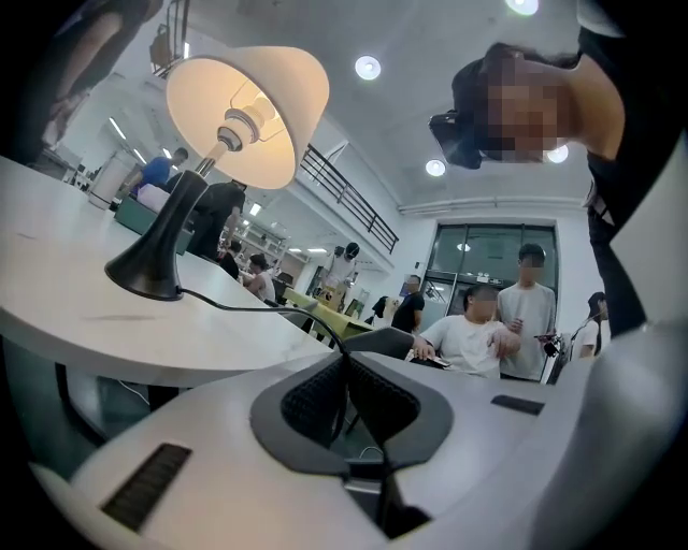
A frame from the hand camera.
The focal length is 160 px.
Depth of point (463, 288) from the viewer? Measure in m. -> 3.74 m
Depth of point (276, 346) from the viewer? Measure in m. -> 0.17 m
Depth of point (387, 157) from the viewer? Measure in m. -> 4.48 m
Depth of point (211, 277) from the viewer? Measure in m. -> 0.36 m
Depth of point (458, 200) from the viewer? Measure in m. -> 3.97 m
Depth of point (367, 316) from the viewer? Measure in m. -> 5.21 m
So is point (403, 128) further from the camera than 2.3 m, would you say? (Y/N) -> Y
